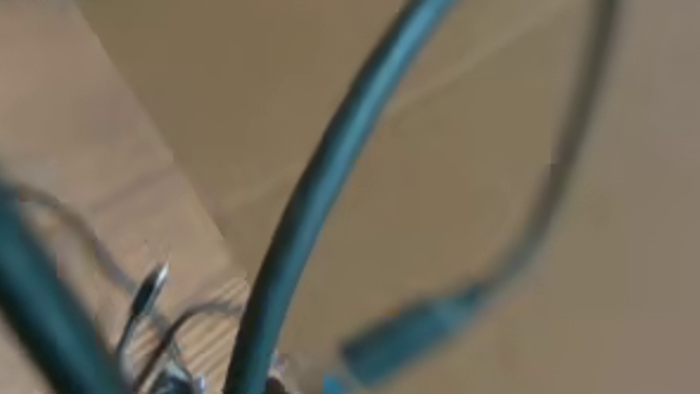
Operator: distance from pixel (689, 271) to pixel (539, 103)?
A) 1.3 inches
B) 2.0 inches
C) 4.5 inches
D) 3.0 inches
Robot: C
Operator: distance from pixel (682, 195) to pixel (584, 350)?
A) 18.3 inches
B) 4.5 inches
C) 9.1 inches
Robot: B
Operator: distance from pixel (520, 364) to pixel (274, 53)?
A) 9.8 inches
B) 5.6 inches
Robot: A
